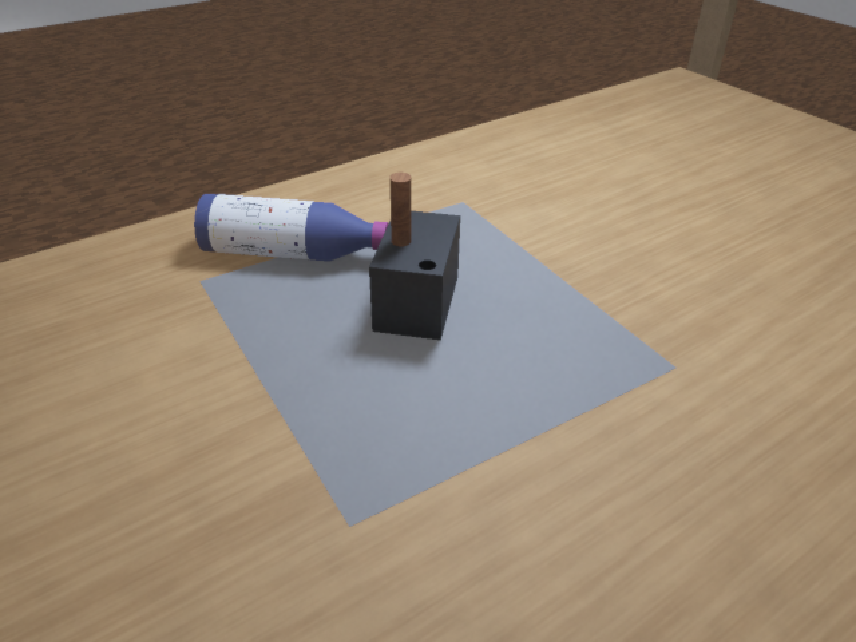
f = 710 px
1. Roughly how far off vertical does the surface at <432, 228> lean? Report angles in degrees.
90 degrees
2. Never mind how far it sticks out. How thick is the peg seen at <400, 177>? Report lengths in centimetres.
1.9 cm
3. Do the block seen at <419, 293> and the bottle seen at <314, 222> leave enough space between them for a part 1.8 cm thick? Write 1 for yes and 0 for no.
0
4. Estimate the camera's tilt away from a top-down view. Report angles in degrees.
51 degrees
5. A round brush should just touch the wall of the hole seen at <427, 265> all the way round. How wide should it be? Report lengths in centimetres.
1.6 cm
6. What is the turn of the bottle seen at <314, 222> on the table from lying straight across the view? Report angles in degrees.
7 degrees
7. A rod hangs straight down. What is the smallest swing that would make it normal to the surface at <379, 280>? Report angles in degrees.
90 degrees
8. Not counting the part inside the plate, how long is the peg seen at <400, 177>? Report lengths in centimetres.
6.5 cm
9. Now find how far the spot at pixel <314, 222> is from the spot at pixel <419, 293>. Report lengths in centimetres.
15.7 cm
